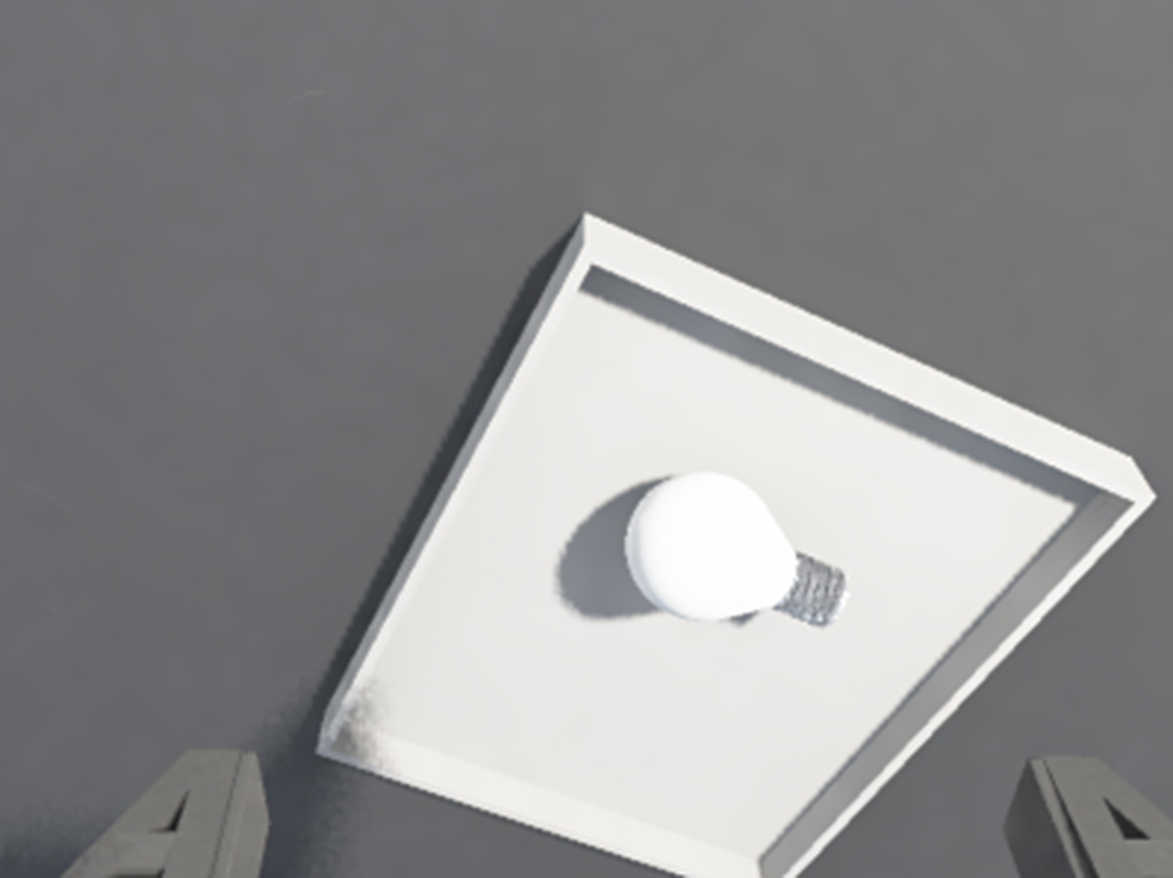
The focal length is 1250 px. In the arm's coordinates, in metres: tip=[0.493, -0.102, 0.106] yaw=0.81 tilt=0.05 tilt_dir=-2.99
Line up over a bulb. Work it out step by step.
Bulb: pixel (723, 555)
Spot straight below the gripper: (617, 263)
Offset right in the image ≈ 0.020 m
Offset up in the image ≈ -0.046 m
Image right, in the arm's axes = (cos(yaw), sin(yaw)) = (cos(0.81), sin(0.81)) = (0.689, 0.724)
Image up, in the arm's axes = (-sin(yaw), cos(yaw)) = (-0.724, 0.689)
Move = offset right * image right + offset up * image up = 0.020 * (0.689, 0.724) + (-0.046) * (-0.724, 0.689) = (0.047, -0.017) m
Goal = tip + move = (0.493, -0.102) + (0.047, -0.017) = (0.540, -0.119) m
Distance to move = sqrt(0.047^2 + (-0.017)^2) = 0.050 m
Lined up already (within 0.02 m)? 0.050 >= 0.02, so no
